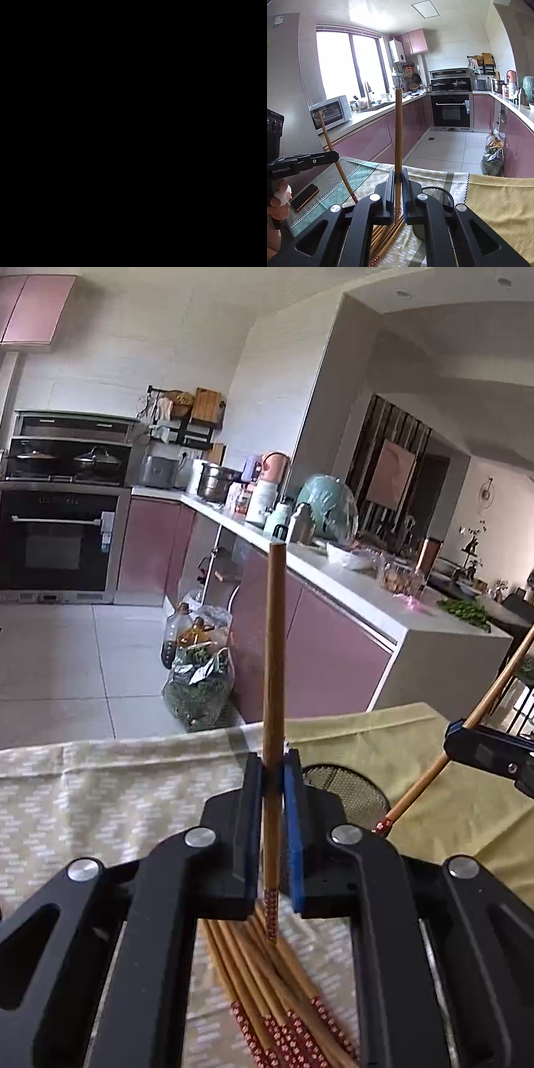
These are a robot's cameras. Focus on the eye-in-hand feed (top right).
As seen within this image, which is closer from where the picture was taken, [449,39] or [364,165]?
[364,165]

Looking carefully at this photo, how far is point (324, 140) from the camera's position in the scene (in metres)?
0.76

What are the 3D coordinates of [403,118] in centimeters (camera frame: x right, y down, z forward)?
(4.6, -20.3, 169.2)

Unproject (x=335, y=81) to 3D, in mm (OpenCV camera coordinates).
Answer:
(-872, -718, 1450)

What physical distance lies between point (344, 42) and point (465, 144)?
2.58 m

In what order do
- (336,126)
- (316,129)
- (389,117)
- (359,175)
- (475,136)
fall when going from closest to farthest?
(359,175), (316,129), (336,126), (389,117), (475,136)

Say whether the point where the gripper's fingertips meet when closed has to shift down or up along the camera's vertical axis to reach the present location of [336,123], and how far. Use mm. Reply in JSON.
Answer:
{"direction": "up", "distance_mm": 137}

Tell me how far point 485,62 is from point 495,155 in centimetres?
209.9

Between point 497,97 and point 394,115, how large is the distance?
1.39 metres

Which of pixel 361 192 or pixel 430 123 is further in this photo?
pixel 430 123

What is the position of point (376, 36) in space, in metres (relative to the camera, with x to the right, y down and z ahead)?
(-0.468, -1.975, 1.956)

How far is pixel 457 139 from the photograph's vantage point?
209.3cm

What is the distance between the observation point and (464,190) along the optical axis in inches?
11.89

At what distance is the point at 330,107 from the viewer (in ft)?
3.11

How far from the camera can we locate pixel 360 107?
165.5 centimetres

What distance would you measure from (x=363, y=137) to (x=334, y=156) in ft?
3.03

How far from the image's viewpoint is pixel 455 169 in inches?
55.82

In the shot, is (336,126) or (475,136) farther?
(475,136)

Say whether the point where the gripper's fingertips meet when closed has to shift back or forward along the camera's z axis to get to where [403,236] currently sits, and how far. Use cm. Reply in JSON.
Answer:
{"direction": "forward", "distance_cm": 9.2}

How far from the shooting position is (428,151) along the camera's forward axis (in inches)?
75.88

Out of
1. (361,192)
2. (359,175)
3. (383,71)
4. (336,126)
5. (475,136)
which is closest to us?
(361,192)

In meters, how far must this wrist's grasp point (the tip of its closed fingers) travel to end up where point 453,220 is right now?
0.08

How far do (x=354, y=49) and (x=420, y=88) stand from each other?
1.70 meters

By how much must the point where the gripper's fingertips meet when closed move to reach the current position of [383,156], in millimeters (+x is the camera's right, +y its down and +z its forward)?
(-173, 197, 1175)

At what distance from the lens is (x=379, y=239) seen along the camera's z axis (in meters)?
0.21

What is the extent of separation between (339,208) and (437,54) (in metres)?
3.11

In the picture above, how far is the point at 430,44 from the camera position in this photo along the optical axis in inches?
92.33
